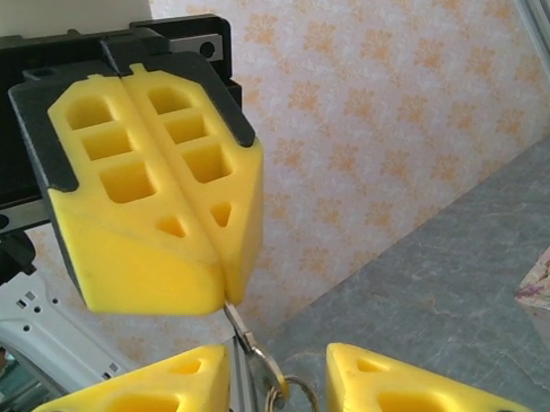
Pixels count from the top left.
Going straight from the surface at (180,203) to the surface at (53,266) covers 26.4 inches.
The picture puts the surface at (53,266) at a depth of 26.6 inches.
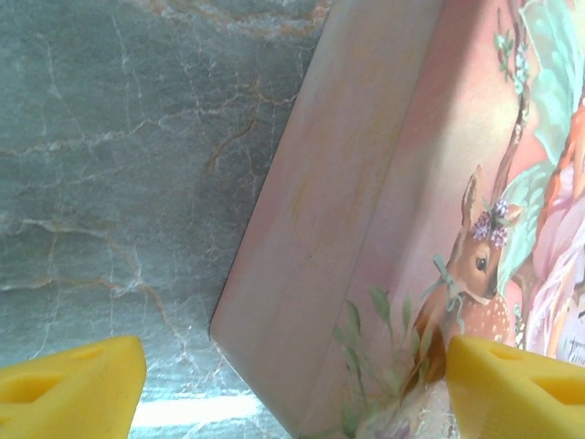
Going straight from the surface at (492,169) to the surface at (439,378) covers 2.1 inches.
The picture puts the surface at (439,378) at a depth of 3.5 inches.
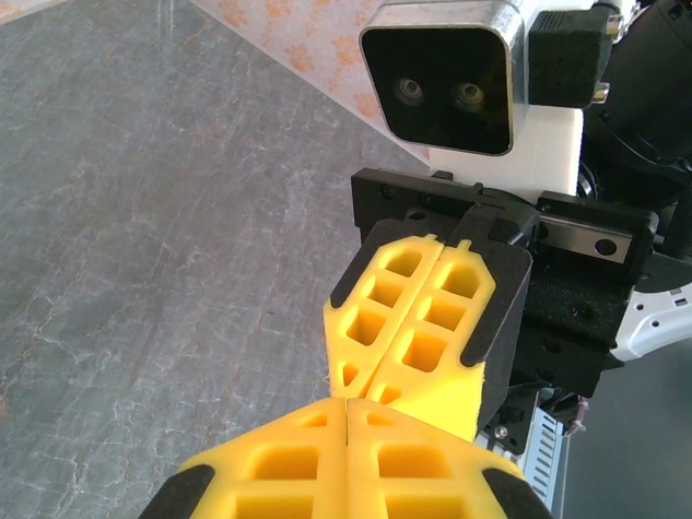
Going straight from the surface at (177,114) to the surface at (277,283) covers 10.4 inches.
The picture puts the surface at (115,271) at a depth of 16.5 inches.
